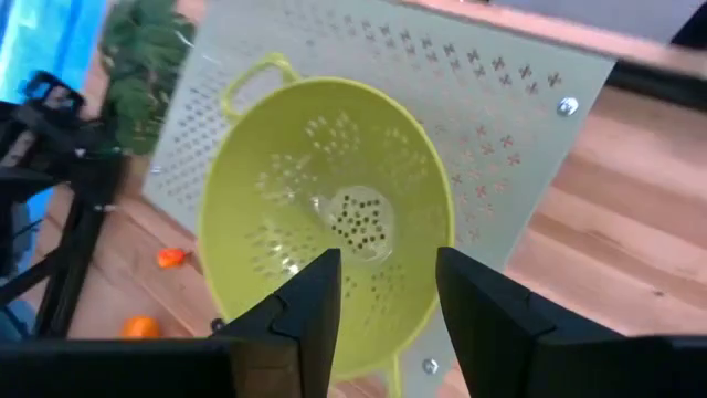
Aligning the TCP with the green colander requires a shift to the left.
